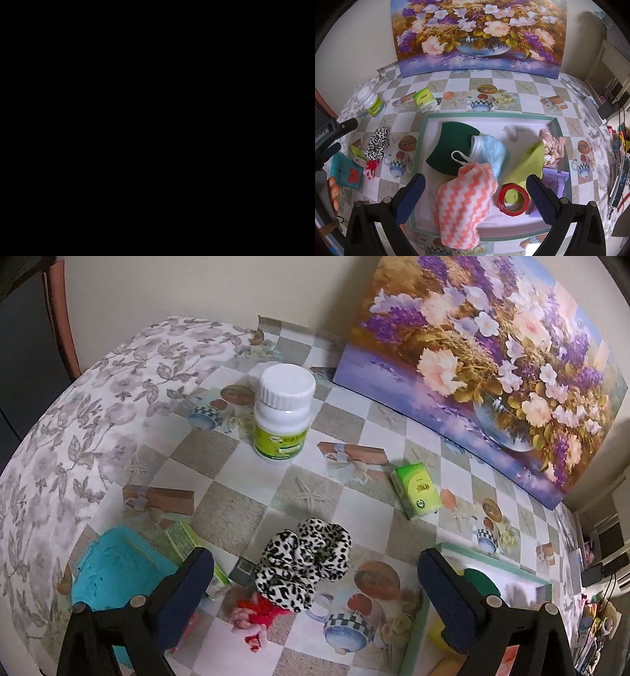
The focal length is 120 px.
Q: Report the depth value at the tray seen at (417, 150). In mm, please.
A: 212 millimeters
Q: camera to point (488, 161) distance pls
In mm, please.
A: 190 millimeters
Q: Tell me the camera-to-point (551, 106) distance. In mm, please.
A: 279 millimeters
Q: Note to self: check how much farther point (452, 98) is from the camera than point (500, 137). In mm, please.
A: 55 millimeters
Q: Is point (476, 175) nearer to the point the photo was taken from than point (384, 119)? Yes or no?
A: yes
